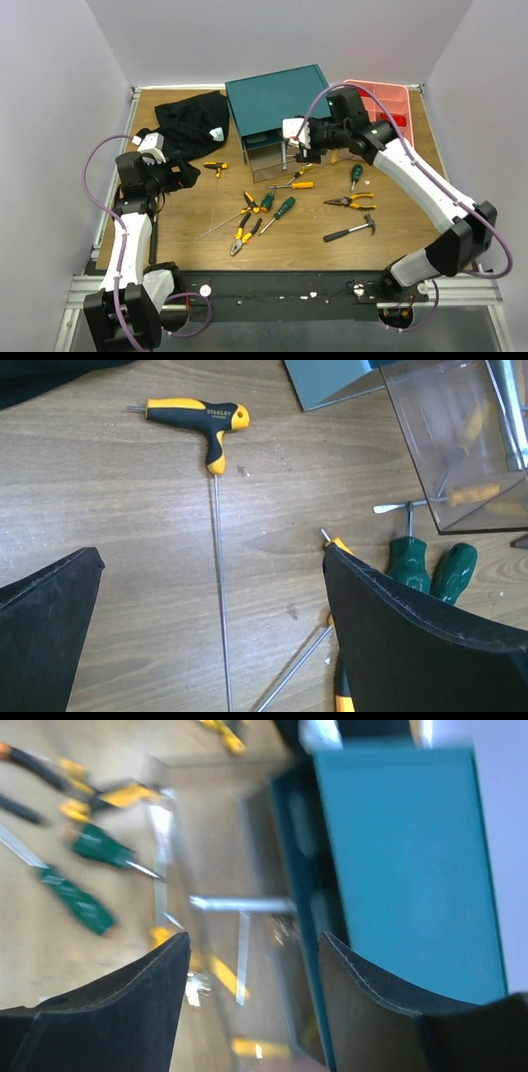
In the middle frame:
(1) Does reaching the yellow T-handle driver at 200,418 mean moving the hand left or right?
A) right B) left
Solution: B)
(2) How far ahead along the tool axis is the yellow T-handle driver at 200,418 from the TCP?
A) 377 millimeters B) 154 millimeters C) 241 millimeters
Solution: B)
